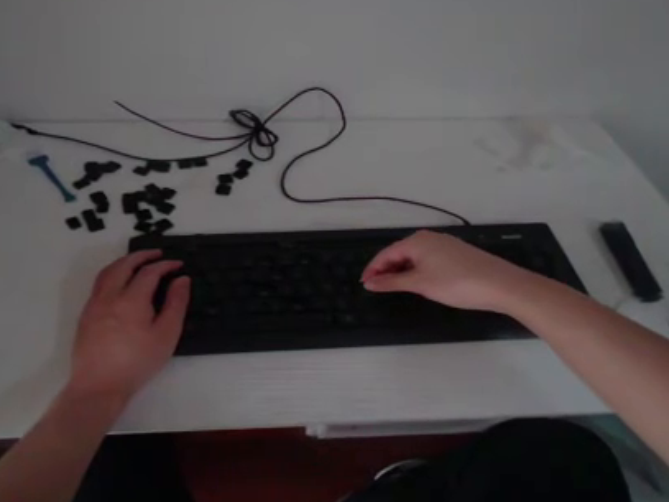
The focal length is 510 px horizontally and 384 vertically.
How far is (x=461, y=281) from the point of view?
398 mm

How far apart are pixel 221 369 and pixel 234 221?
0.627ft

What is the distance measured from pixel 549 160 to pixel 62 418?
587 mm

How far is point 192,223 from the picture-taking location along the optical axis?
515 millimetres

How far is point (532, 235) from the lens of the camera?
1.806 ft

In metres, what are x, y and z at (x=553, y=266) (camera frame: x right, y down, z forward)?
(0.202, 0.013, 0.531)

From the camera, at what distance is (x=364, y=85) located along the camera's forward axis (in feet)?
1.968

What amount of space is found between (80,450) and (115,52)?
0.512 meters

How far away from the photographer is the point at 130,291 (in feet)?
1.305

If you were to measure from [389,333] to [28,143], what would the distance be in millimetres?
476

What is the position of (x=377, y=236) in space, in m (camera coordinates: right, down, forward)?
(0.040, -0.022, 0.527)

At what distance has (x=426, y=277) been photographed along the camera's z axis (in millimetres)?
419

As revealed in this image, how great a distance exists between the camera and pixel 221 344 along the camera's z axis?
0.432 m

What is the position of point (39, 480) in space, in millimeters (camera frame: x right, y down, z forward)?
(-186, 187, 333)

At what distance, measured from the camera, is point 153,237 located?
0.495m

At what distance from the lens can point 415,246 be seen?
1.430ft
